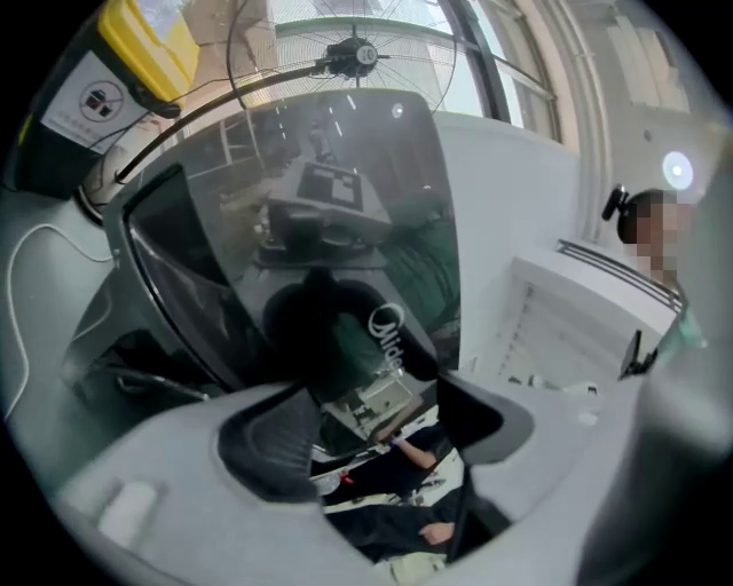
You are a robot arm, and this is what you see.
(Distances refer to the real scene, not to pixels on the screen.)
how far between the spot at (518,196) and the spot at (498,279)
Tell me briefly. Around 75.4 cm, point to point.
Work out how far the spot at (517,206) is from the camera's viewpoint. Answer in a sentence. It's roughly 109.7 cm from the lens.
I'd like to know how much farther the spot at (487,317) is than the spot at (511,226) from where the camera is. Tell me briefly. Close to 44.3 cm.
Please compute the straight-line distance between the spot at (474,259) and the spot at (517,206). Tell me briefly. roughly 62.8 cm
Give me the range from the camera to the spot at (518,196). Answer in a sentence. Its depth is about 105.8 cm.
